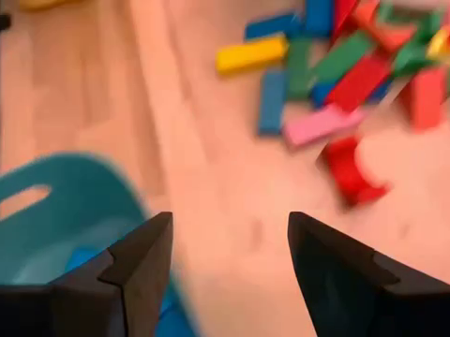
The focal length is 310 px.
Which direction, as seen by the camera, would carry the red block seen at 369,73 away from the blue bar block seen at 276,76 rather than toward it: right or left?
right
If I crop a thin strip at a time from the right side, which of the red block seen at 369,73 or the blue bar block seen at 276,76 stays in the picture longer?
the blue bar block
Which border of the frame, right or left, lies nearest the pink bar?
right
